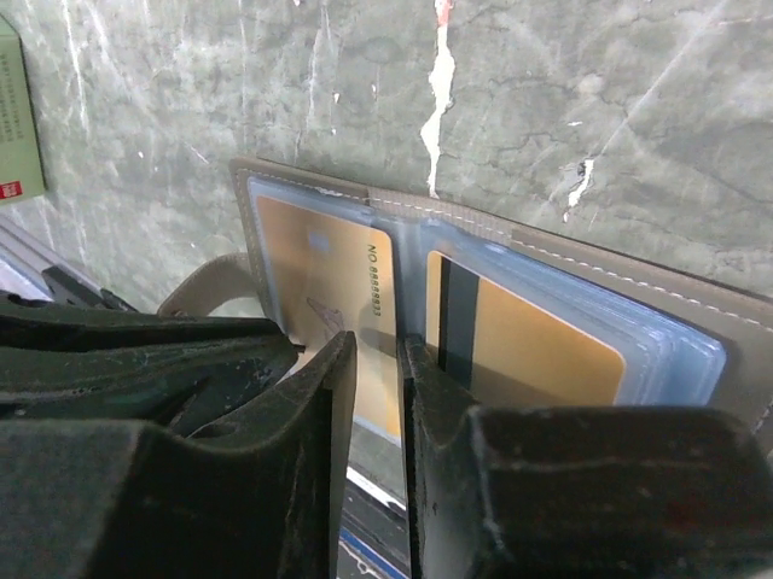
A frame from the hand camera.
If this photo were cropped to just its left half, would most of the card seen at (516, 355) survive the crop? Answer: No
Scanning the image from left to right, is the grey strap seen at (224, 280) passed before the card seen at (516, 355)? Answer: Yes
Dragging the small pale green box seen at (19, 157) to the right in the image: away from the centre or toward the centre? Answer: Toward the centre
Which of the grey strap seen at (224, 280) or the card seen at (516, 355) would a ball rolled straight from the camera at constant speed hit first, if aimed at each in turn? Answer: The card
